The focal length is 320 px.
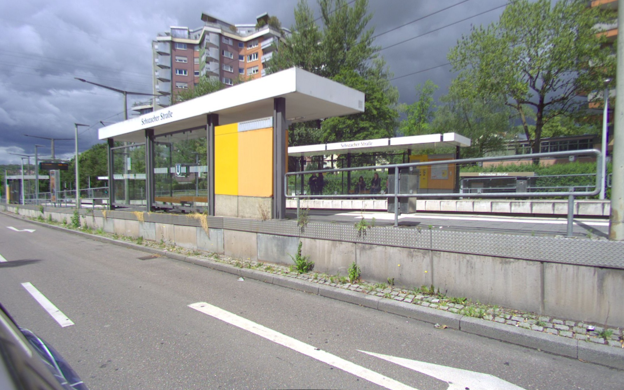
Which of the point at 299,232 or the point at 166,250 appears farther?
the point at 166,250

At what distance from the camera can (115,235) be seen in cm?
1176

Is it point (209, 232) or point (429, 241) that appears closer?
point (429, 241)

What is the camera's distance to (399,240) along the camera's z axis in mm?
4488

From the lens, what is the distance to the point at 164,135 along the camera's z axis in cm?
1130

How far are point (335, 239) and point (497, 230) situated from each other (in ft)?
7.58

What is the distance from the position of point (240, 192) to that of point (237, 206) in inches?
12.7

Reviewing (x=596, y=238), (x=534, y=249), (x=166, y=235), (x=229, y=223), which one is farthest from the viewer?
(x=166, y=235)

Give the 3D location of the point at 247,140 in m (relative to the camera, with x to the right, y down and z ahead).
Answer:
(-1.27, -1.09, 6.83)

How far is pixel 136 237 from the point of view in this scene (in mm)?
10766

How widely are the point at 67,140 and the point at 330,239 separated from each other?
55359 millimetres

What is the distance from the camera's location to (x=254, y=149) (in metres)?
6.67

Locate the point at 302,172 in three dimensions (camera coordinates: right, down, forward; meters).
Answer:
(-0.09, -0.39, 5.85)

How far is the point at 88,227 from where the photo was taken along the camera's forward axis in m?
14.4

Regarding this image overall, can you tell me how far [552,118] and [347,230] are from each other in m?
28.8

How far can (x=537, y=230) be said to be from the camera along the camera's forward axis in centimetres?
382

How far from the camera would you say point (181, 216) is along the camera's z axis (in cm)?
875

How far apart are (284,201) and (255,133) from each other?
1.51 m

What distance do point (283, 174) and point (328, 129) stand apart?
30.0 metres

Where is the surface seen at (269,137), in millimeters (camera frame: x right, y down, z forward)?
(-735, -1069, 6359)

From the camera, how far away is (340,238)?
17.0ft

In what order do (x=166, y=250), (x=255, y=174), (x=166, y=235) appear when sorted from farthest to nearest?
(x=166, y=235) → (x=166, y=250) → (x=255, y=174)

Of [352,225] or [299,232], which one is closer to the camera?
[352,225]
